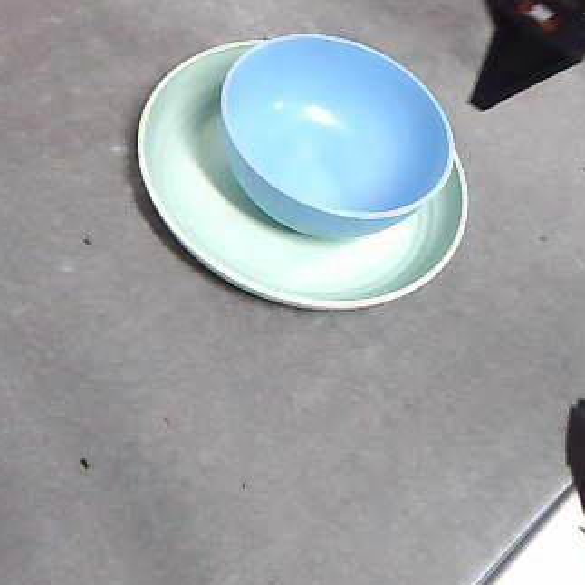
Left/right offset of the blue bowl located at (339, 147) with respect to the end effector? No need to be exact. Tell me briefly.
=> Looks like 4 centimetres right.
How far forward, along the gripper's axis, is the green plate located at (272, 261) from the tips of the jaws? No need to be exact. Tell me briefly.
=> Around 32 centimetres forward.
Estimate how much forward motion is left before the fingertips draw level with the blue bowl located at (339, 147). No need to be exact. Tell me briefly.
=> Around 40 centimetres forward.
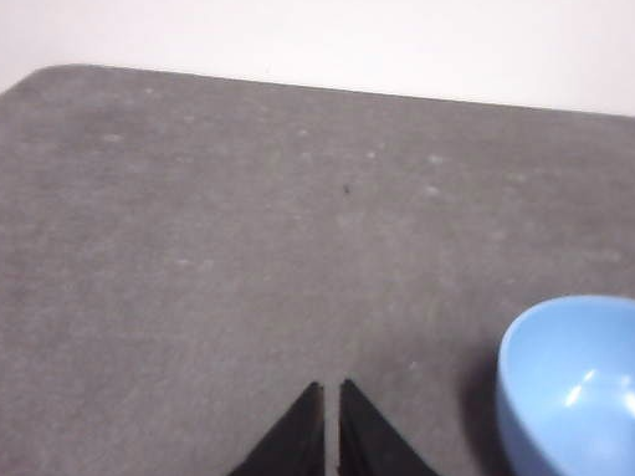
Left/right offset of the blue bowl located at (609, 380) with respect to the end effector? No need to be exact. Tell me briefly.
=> Looks like 14 centimetres right.
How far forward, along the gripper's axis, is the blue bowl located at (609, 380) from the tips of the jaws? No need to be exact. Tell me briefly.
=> Around 15 centimetres forward.
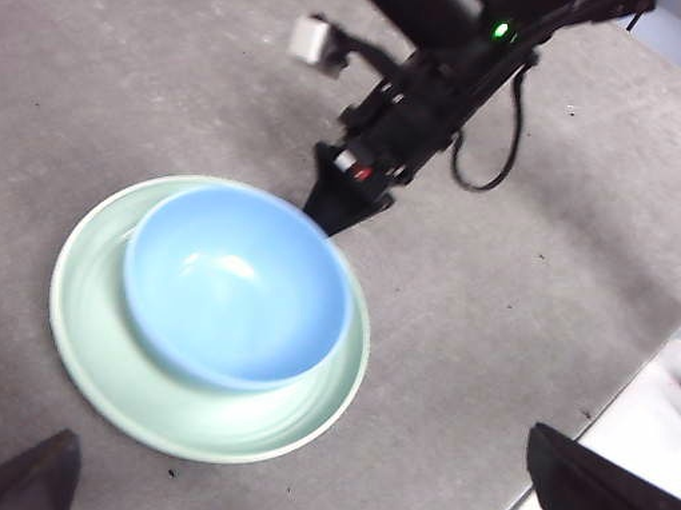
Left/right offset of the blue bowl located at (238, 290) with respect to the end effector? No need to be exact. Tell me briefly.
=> Looks like 5 centimetres left.
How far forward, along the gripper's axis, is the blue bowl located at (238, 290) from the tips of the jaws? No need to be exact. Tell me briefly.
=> Around 30 centimetres forward.
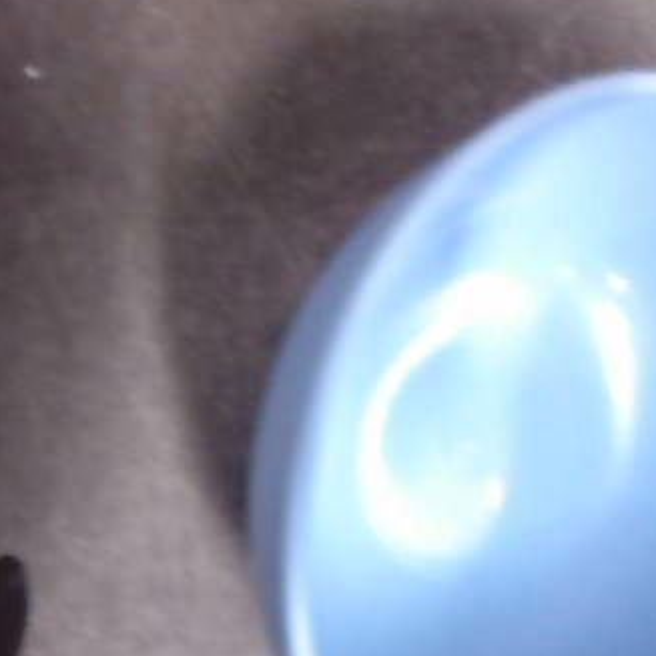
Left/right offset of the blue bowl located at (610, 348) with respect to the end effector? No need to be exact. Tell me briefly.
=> Looks like 5 centimetres right.
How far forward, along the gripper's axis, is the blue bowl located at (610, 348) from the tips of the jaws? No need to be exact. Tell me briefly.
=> Around 8 centimetres forward.
